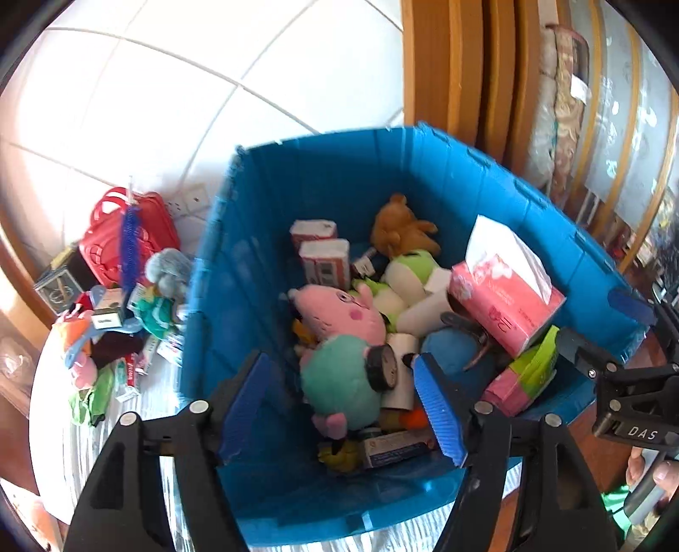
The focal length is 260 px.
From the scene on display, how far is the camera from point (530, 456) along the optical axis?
53 millimetres

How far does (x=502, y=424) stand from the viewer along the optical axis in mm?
60

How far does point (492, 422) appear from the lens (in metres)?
0.06

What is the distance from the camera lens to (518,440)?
0.188 ft

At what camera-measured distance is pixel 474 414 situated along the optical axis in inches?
2.67

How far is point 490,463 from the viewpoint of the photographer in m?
0.05
